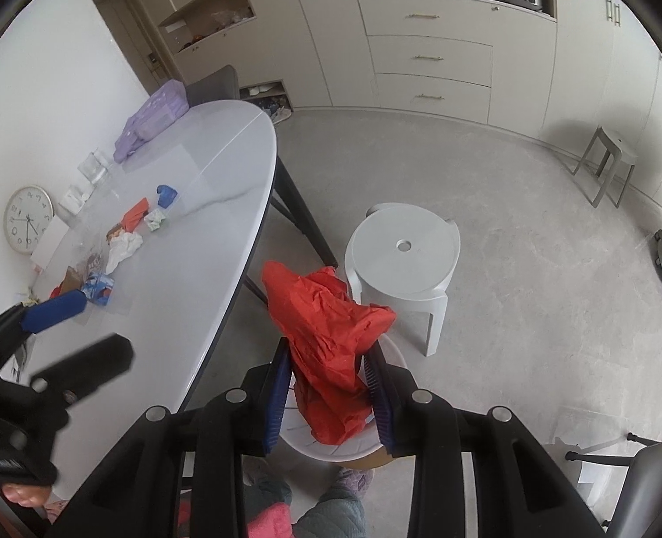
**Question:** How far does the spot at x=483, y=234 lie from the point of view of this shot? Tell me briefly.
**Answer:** Approximately 108.2cm.

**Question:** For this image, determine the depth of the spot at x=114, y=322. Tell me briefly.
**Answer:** 31.3cm, roughly.

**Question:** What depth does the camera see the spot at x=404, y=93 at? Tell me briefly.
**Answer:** Roughly 154.1cm.

